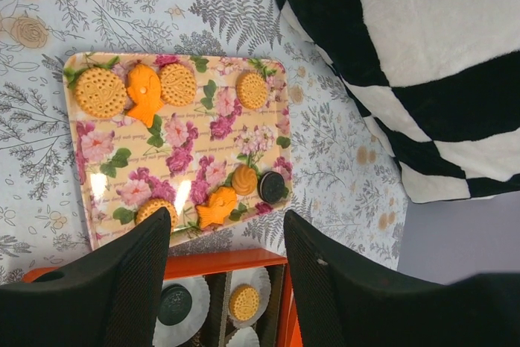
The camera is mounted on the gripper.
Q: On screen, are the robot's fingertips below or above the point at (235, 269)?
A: above
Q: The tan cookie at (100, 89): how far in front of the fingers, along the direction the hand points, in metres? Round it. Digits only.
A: 0.18
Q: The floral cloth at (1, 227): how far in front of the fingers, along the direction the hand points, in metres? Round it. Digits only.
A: 0.06
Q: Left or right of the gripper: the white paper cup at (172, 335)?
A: left
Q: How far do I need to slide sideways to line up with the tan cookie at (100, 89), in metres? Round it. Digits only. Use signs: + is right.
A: -0.13
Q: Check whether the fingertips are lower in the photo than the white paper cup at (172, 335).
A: no
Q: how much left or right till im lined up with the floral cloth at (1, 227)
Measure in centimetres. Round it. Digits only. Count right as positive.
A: -20
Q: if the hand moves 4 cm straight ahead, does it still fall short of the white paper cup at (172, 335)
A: no
